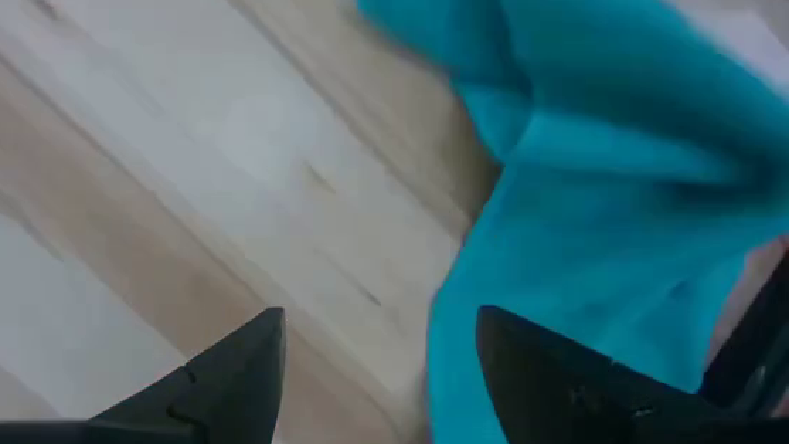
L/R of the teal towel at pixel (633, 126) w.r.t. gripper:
Right
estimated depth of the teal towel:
15.3 cm
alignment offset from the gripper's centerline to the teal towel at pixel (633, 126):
Right: 8.9 cm; up: 3.8 cm
